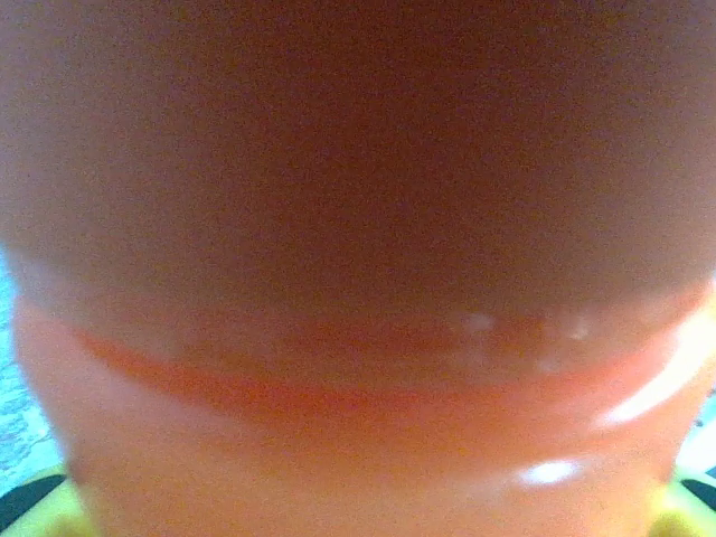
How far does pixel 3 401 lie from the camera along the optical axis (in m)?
0.383

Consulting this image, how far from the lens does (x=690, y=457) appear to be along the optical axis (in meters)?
0.362

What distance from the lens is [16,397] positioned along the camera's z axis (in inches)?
15.28

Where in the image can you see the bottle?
(358, 280)
